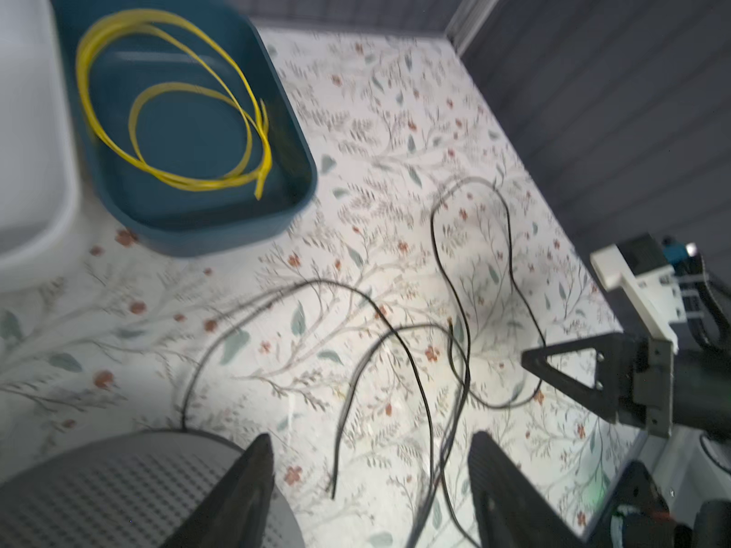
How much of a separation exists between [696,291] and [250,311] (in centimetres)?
37.7

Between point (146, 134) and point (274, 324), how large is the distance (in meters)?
0.21

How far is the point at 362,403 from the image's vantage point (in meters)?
0.30

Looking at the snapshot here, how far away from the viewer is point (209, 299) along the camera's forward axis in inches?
10.98

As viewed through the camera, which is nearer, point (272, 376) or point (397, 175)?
point (272, 376)

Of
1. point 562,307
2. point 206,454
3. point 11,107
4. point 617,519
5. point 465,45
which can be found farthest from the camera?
point 465,45

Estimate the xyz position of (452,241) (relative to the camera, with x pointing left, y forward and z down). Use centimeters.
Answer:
(-12.1, 42.5, -4.2)

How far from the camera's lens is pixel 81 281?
246 millimetres

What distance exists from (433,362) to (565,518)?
22.5cm

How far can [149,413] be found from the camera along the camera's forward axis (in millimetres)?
235

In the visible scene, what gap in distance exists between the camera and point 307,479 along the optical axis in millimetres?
261

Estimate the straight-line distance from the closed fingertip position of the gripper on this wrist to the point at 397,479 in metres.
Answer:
0.24

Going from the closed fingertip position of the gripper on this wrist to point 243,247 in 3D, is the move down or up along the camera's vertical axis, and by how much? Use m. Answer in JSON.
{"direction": "up", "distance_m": 0.075}

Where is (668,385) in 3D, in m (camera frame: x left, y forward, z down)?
(-0.212, 0.211, 0.073)

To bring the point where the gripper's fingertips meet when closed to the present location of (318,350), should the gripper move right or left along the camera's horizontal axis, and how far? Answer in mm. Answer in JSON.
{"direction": "left", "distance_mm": 47}

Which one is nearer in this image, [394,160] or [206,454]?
[206,454]

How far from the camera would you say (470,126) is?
21.18 inches

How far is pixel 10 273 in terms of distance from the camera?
0.643 ft

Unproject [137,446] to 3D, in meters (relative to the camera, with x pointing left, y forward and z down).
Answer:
(0.129, 0.177, 0.092)

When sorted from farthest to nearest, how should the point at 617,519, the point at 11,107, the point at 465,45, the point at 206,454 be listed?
the point at 465,45
the point at 617,519
the point at 11,107
the point at 206,454

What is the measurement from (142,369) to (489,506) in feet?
0.86

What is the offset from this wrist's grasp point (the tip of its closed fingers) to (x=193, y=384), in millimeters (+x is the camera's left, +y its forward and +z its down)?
(140, 158, 33)

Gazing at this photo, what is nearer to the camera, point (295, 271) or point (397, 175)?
point (295, 271)

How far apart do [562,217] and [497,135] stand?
202 mm

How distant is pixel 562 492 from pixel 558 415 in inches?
3.15

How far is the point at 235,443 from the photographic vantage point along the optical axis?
0.820ft

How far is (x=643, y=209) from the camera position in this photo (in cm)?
49.6
